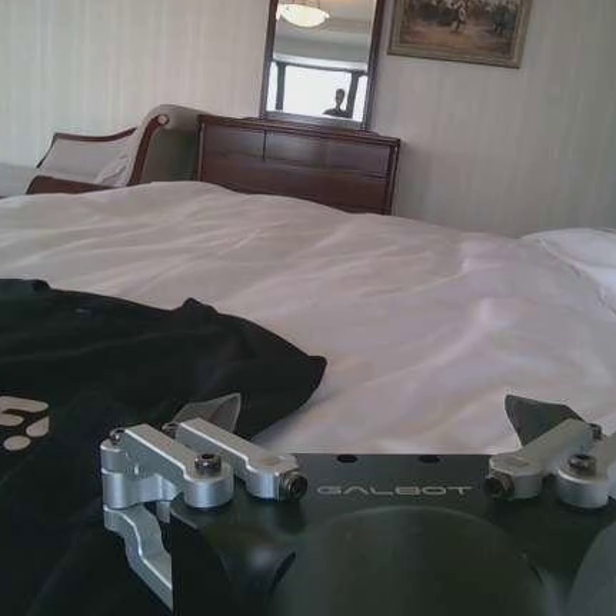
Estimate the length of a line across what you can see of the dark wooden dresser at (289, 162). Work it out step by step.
Actual span ~ 112.6 cm
Opposite edges: (200, 152), (395, 176)
Span in pixels = sqrt((395 - 200)**2 + (176 - 152)**2) = 196 px
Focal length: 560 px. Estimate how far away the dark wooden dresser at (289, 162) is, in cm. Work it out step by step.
Depth = focal length * actual span / span in pixels = 560 * 112.6 / 196 = 321.7 cm
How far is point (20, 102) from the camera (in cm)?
381.0
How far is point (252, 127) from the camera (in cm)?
316.6
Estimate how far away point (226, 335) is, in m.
0.50
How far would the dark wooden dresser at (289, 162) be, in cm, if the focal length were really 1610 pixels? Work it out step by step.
Depth = focal length * actual span / span in pixels = 1610 * 112.6 / 196 = 924.9 cm
